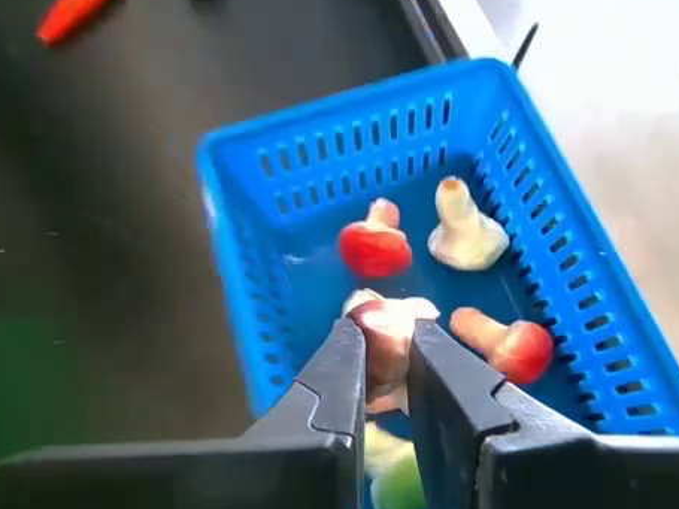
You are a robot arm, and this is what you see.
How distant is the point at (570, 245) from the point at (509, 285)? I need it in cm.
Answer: 4.1 cm
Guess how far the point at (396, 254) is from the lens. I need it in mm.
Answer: 182 mm
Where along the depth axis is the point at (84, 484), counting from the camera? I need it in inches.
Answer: 1.4 in
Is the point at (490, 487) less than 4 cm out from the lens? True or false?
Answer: false
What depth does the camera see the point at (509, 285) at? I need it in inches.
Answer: 7.6 in
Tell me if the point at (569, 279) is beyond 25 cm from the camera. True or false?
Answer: false
